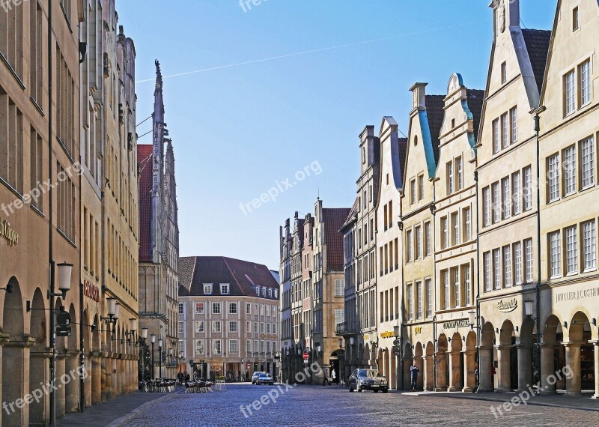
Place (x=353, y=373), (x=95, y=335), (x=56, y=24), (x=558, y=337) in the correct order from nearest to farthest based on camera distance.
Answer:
(x=56, y=24), (x=95, y=335), (x=558, y=337), (x=353, y=373)

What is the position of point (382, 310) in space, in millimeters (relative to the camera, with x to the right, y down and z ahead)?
(5780, 6774, 73688)

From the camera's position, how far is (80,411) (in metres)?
33.4

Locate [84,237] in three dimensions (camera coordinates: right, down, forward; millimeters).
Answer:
(-7538, 855, 37062)

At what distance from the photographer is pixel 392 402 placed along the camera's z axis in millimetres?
41938

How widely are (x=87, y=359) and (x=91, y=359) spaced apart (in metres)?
2.00

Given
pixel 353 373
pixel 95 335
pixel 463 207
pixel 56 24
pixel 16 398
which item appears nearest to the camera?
pixel 16 398

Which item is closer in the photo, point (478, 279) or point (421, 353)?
point (478, 279)

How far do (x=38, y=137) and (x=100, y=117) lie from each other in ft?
61.5

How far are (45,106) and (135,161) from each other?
44705 millimetres

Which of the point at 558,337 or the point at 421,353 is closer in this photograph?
the point at 558,337

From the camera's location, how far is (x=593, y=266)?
127 ft

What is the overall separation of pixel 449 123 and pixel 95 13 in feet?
76.3

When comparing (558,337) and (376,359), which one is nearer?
(558,337)

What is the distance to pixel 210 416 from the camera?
32.7 m

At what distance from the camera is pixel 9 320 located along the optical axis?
830 inches

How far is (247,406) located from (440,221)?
2193 cm

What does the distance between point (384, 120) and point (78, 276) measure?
138 feet

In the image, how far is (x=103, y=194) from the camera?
4319 cm

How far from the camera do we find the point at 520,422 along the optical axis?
2572cm

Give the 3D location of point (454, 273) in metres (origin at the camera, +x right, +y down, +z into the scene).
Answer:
(8.36, 3.26, 57.00)

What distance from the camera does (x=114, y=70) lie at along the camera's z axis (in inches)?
2023

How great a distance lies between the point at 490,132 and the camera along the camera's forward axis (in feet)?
166
